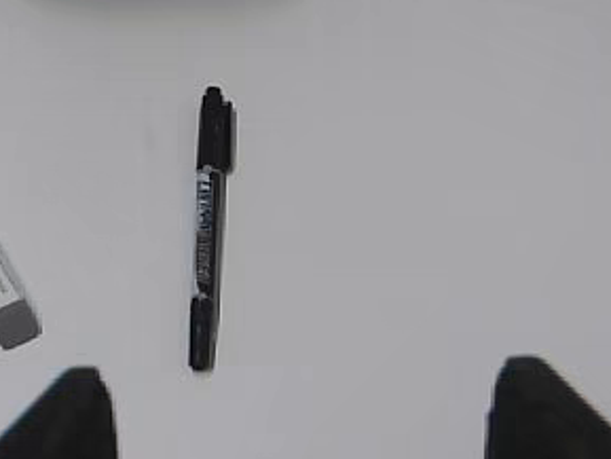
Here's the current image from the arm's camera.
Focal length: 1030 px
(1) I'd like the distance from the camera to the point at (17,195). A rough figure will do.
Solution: About 43 centimeters.
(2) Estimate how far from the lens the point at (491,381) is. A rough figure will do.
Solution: Depth: 38 centimeters.
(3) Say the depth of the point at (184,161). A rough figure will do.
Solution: I'd estimate 44 centimeters.
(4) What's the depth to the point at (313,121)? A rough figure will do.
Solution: It's 46 centimeters away.
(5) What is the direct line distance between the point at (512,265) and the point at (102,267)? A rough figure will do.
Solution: About 16 centimeters.
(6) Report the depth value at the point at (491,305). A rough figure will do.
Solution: I'd estimate 40 centimeters.
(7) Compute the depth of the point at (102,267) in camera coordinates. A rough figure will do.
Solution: Around 41 centimeters.
